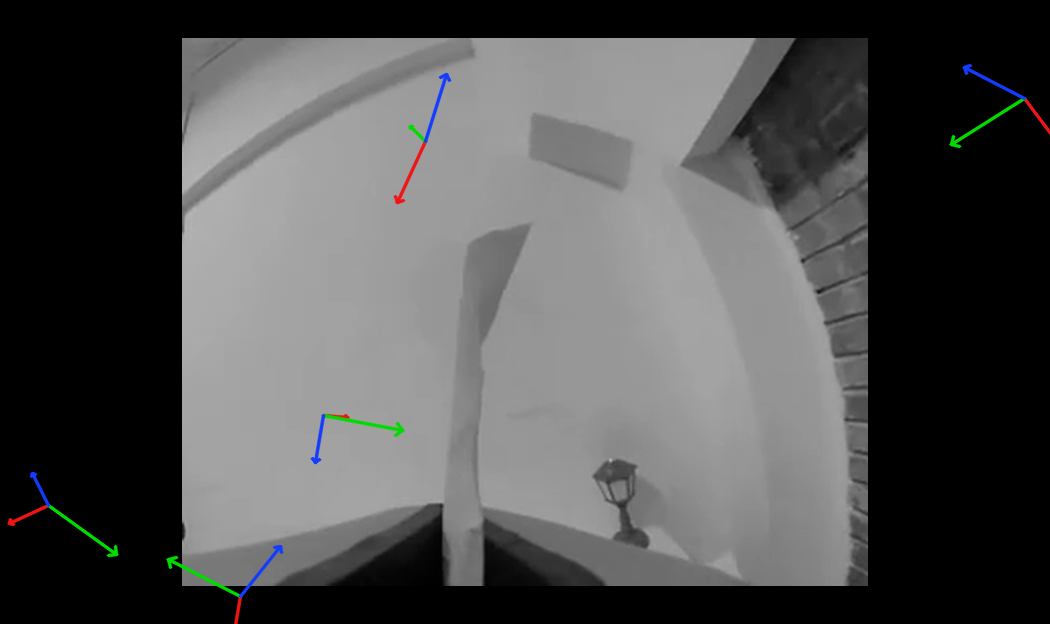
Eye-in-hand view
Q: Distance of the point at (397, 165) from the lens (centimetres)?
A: 75.6 cm
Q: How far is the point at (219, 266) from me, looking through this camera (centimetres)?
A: 68.6 cm
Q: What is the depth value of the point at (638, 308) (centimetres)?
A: 66.3 cm
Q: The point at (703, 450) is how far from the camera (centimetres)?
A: 58.9 cm
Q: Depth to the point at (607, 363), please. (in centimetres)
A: 63.3 cm
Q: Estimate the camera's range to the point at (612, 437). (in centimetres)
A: 59.4 cm
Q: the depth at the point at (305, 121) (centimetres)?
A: 80.1 cm
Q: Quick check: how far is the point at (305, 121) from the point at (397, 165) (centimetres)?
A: 46.1 cm
